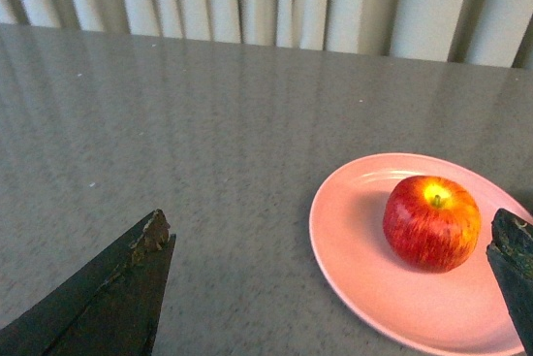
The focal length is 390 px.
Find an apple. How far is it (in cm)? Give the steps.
Location: (431, 215)
Edges: (384, 211), (477, 234)
Apparent size = √((477 - 384)² + (234 - 211)²) = 96 px
Real size ≈ 6.7 cm
Distance = focal length · real size / apparent size = 390 · 6.7 / 96 = 27.2 cm
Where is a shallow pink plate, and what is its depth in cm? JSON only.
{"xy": [451, 314], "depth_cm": 27.9}
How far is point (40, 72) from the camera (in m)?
0.549
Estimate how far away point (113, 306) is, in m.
0.073
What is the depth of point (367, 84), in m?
0.574
